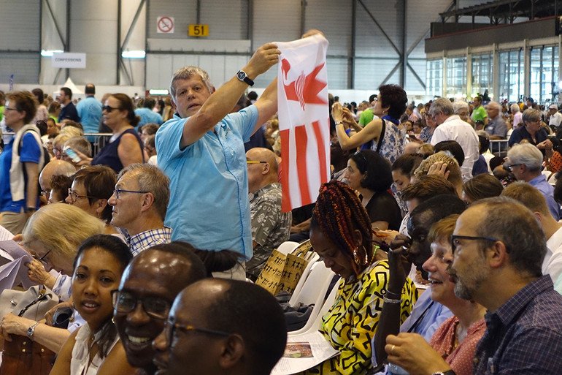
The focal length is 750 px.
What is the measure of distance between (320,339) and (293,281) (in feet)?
3.30

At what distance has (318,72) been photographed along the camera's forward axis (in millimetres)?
4145

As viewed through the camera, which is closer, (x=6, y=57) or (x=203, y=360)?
(x=203, y=360)

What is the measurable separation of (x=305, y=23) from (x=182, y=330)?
2507cm

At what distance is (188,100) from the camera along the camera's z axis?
3543mm

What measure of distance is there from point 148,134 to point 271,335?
7.49 meters

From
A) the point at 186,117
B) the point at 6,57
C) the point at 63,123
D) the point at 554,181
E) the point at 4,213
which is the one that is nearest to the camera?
the point at 186,117

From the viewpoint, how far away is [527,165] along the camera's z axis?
18.2 feet

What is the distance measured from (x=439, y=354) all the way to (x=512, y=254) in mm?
442

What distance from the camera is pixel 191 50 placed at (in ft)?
83.3

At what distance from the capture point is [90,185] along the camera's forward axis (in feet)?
13.3

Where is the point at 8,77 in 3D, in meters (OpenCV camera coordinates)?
(-9.09, -3.68, 24.88)

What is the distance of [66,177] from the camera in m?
4.82

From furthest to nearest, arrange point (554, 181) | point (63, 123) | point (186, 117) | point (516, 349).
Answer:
point (63, 123) > point (554, 181) > point (186, 117) > point (516, 349)

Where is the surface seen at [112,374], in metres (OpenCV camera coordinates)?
(-0.50, 0.56, 2.22)

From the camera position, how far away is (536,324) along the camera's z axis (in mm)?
1957

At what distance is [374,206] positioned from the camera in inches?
191

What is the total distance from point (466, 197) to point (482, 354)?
220 cm

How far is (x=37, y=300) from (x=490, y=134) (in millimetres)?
10806

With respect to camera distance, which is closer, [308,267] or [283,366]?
[283,366]

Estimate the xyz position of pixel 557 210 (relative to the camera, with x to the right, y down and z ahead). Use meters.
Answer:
(1.92, 0.16, 5.19)

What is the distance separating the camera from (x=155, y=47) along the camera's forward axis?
990 inches

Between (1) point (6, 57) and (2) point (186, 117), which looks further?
(1) point (6, 57)
